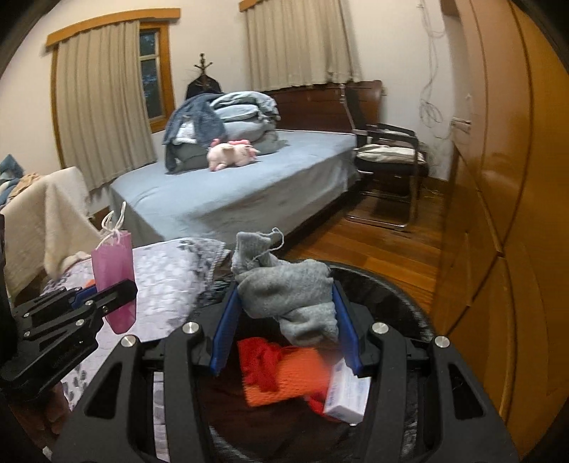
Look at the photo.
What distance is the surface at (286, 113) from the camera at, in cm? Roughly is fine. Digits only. 236
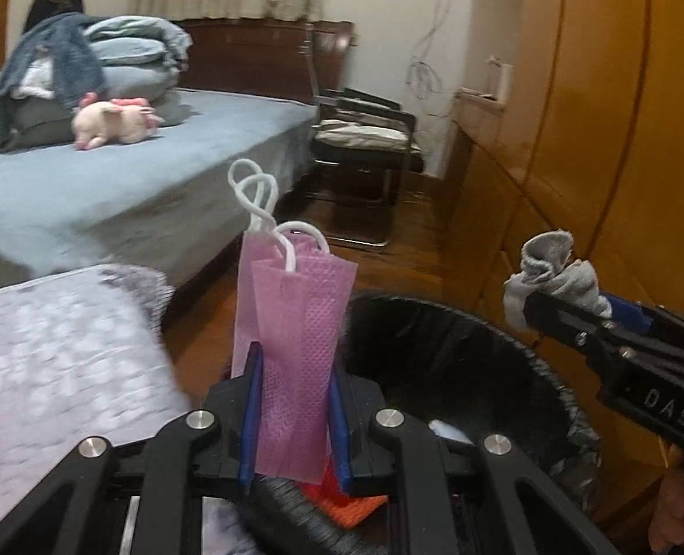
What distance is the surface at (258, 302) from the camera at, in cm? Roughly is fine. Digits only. 10
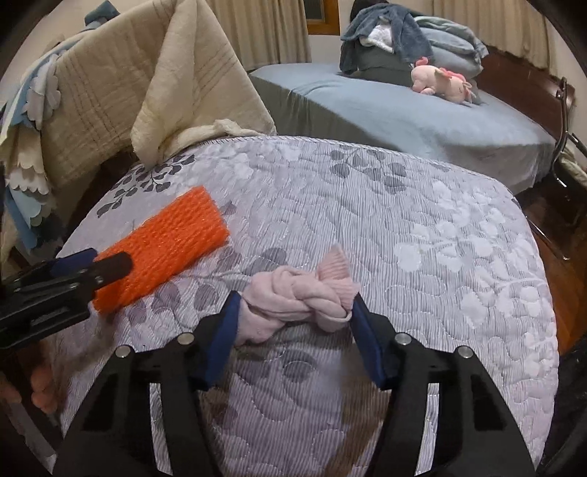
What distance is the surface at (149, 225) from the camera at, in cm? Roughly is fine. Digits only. 16
